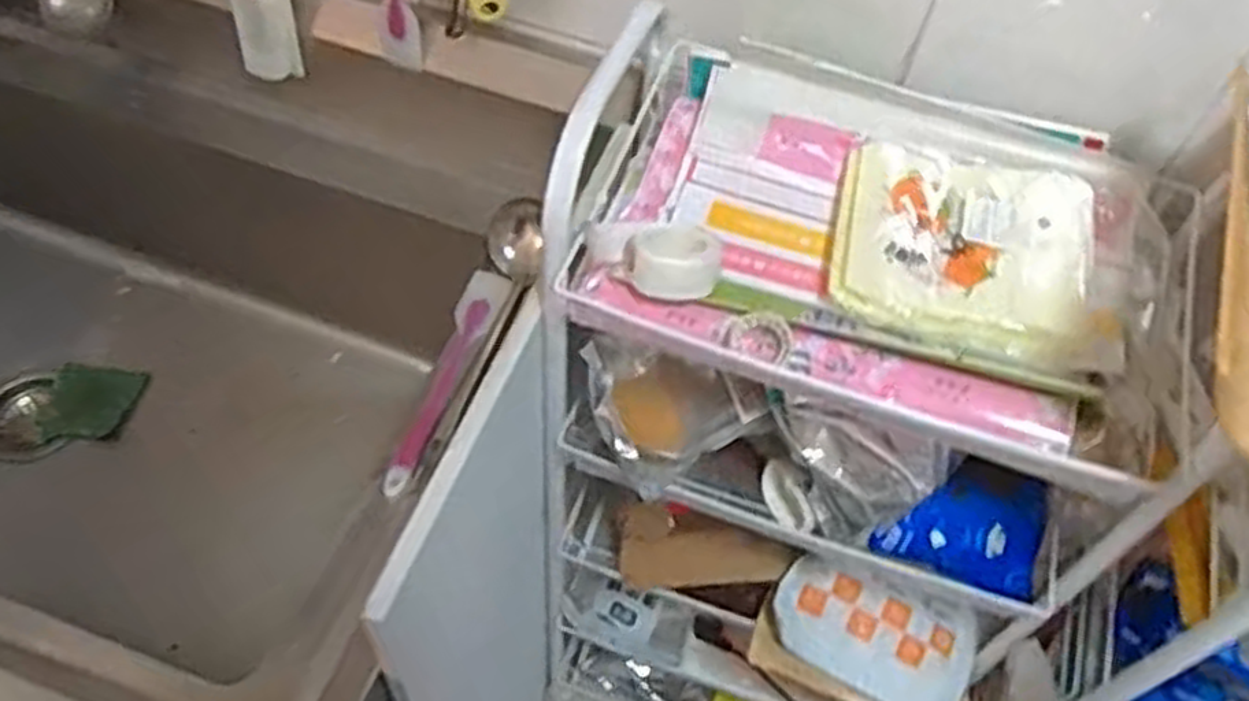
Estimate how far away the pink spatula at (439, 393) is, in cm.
75.8
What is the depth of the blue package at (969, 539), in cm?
75.8
